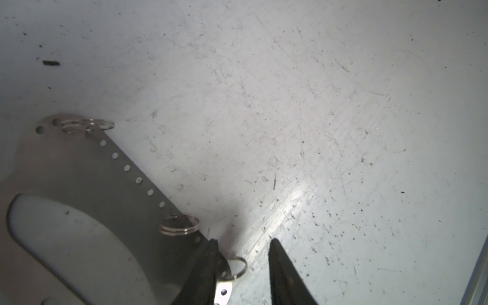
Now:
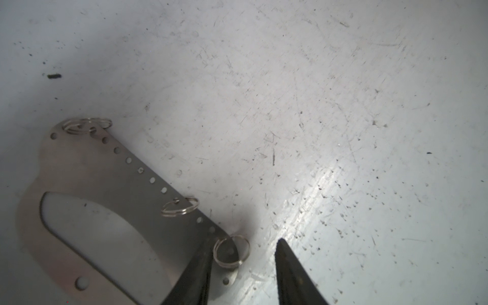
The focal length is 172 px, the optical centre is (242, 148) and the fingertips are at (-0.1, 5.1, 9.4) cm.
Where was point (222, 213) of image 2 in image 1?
[219, 233]
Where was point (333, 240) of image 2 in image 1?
[320, 267]
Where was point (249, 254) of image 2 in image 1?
[244, 272]
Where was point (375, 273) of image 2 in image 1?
[353, 300]
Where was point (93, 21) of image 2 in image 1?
[106, 13]
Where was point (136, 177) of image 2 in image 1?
[133, 187]
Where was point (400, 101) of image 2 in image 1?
[384, 144]
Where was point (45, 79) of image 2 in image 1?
[39, 65]
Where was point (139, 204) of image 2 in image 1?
[132, 217]
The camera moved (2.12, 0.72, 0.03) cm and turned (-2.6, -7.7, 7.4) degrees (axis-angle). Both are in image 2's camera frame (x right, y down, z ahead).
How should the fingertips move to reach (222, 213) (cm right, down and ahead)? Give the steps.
Match in image 1: (219, 233)
Lens distortion: small
With the camera's turn undone = (219, 233) rotated by (2.6, 7.7, -7.4) degrees = (253, 224)
Parallax in x = 253 − 222 = 31 px
Pixels from centre = 253 − 242 = 11 px
Depth = (focal length × move right − pixels from centre × move ahead) ÷ parallax = (172 × 2.12 − 11 × 0.03) ÷ 31 = (364.64 − 0.33) ÷ 31 = 364.31 ÷ 31 = 11.8 cm
Right of the camera ≈ -1.4 cm
Down from the camera ≈ 4.2 cm
Offset = (right, down, depth) − fingertips = (-1.4, 4.2, 11.8) − (-0.1, 5.1, 9.4) = (-1.3, -0.9, 2.4) cm
Would closing now pinch that exact spot? no
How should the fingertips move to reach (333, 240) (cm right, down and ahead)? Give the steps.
Match in image 1: (320, 267)
Lens distortion: small
With the camera's turn undone = (320, 267) rotated by (2.6, 7.7, -7.4) degrees = (362, 252)
Parallax in x = 362 − 333 = 29 px
Pixels from centre = 362 − 242 = 120 px
Depth = (focal length × move right − pixels from centre × move ahead) ÷ parallax = (172 × 2.12 − 120 × 0.03) ÷ 29 = (364.64 − 3.6) ÷ 29 = 361.04 ÷ 29 = 12.4 cm
Right of the camera ≈ 6.5 cm
Down from the camera ≈ 6.2 cm
Offset = (right, down, depth) − fingertips = (6.5, 6.2, 12.4) − (-0.1, 5.1, 9.4) = (6.6, 1.1, 3.0) cm
Would closing now pinch that exact spot? no
